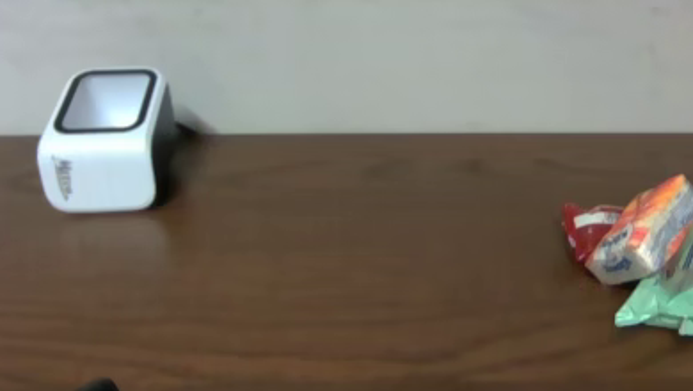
Determine whether the surface at 343,39 is positioned farther from the camera than the surface at 95,256. Write 1 for yes and 0 for no.
Answer:
1
depth of the surface at 599,388
Use centimetres. A rough figure will do.
Answer:
30 cm
the surface at 406,352 vs the surface at 318,0, which is further away
Answer:
the surface at 318,0
